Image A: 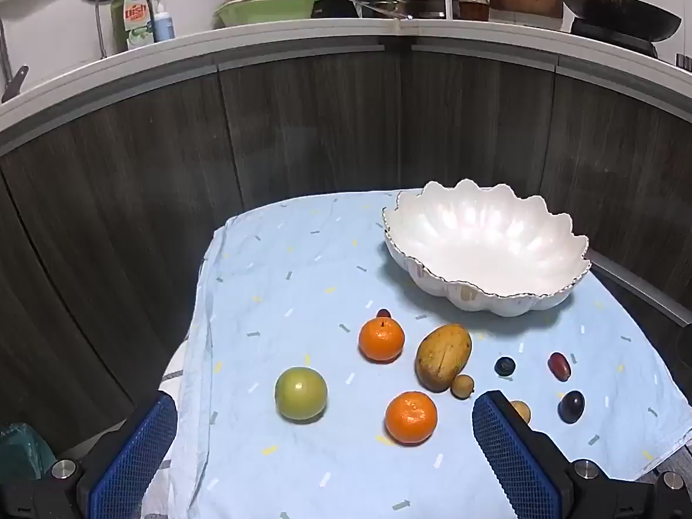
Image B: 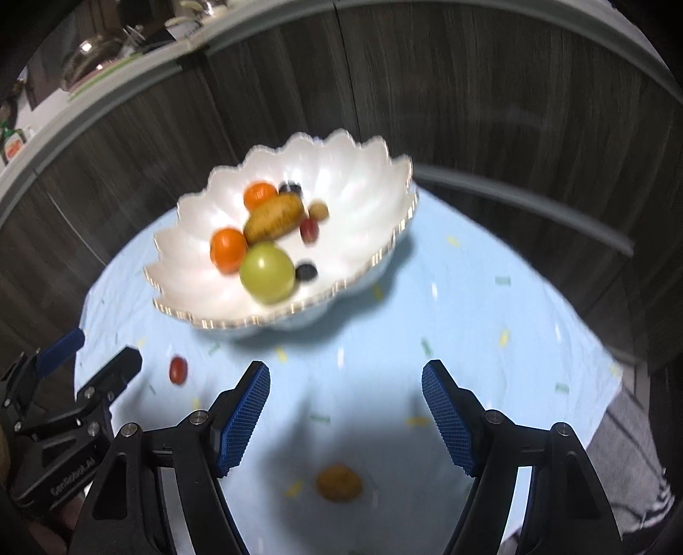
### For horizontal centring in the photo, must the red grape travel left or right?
right

